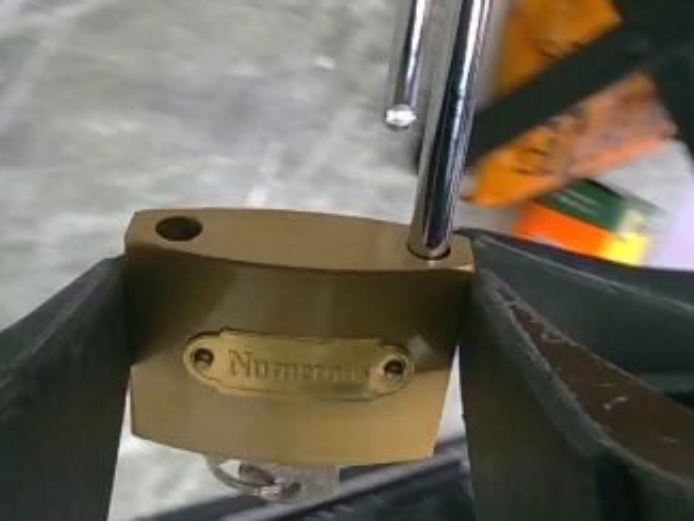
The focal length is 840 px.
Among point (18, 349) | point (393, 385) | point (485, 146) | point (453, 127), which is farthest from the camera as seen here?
point (485, 146)

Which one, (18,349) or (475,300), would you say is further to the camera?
(475,300)

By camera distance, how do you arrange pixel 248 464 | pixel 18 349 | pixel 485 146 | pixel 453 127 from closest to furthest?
pixel 18 349, pixel 453 127, pixel 248 464, pixel 485 146

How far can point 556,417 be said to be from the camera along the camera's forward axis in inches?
3.28

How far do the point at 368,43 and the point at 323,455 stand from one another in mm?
280

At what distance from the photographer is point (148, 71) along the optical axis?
1.032ft

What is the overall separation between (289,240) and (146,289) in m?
0.025

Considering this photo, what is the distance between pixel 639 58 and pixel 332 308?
0.253 m

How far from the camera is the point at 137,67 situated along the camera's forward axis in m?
0.310

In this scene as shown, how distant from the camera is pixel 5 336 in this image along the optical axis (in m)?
0.104

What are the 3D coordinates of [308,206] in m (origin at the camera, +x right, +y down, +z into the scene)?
(-0.019, -0.028, 0.423)

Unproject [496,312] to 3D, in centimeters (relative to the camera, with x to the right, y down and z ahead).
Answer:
(2.1, 0.7, 11.6)

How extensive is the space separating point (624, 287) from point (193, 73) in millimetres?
206

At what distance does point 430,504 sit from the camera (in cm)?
70.1

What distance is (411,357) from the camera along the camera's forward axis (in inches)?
5.66

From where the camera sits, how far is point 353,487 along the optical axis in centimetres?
61.7

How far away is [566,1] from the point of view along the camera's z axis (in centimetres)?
39.3

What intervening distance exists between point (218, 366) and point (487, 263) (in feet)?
0.230

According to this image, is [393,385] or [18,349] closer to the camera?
[18,349]

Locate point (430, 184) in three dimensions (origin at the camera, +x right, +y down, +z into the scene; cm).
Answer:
(1.3, -1.2, 13.1)

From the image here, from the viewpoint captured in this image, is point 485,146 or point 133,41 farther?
point 485,146

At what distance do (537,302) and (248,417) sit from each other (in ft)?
0.251

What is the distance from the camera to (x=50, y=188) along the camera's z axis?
1.014 ft
